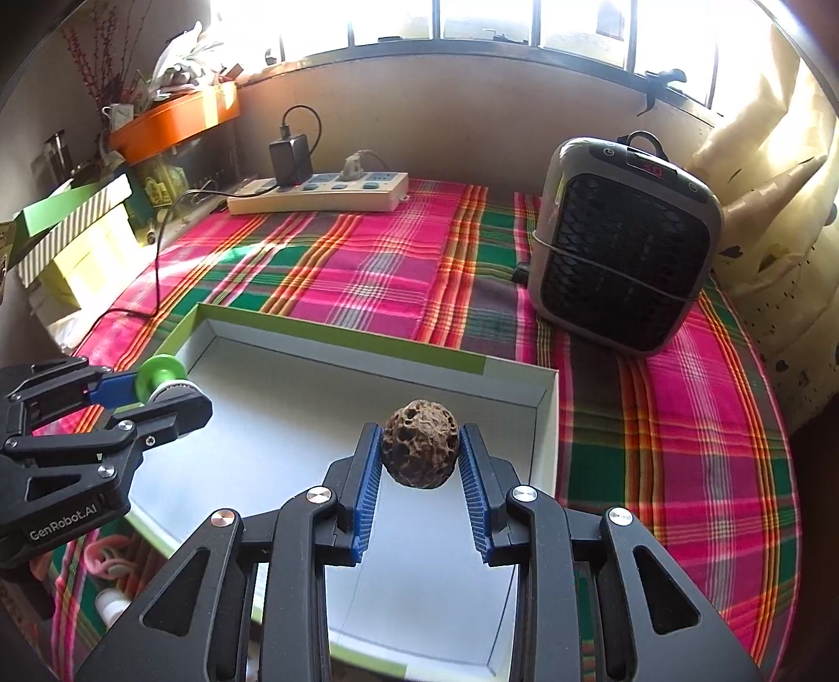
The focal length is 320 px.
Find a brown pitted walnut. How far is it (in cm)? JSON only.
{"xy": [419, 450], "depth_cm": 10.3}
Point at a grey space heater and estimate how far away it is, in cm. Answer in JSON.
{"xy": [623, 252], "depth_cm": 15.1}
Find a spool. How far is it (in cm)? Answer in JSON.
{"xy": [159, 378], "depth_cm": 12.7}
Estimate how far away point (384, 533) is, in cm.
13.5
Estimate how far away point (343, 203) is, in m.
0.345
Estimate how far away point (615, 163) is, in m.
0.126
